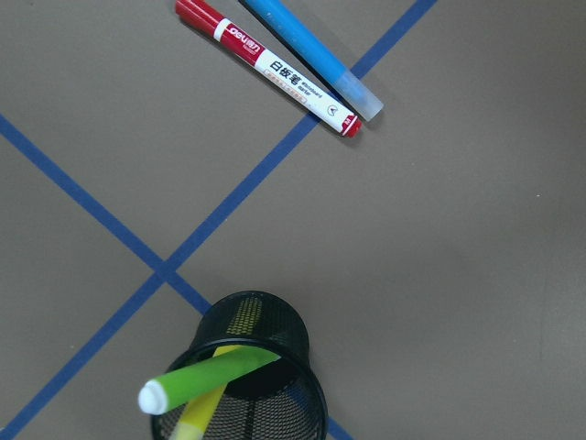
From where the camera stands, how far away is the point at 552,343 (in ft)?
1.02

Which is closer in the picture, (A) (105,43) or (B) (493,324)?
(A) (105,43)

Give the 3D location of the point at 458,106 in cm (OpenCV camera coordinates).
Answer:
(11.4, -7.7, 29.3)

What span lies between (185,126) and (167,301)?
12.4 centimetres

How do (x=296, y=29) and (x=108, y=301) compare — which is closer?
(x=296, y=29)

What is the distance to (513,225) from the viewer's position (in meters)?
0.30

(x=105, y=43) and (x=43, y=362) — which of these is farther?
(x=43, y=362)

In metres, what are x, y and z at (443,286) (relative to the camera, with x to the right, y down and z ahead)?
(0.108, 0.049, 0.305)

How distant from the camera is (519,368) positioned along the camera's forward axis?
312 mm

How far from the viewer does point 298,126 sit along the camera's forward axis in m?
0.29

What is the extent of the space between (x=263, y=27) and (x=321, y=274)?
17.5 centimetres

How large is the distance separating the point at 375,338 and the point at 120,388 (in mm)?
189

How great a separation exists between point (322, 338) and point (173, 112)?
0.627 feet

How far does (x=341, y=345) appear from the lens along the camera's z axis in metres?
0.31

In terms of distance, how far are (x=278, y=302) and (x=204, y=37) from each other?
188mm

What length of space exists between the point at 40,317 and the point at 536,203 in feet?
1.19

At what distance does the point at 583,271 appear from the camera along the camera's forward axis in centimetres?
30.6

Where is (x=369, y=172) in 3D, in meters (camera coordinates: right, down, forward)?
(0.053, -0.032, 0.296)

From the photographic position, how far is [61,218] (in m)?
0.29

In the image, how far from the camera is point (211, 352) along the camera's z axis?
242mm

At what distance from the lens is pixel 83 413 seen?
0.31m
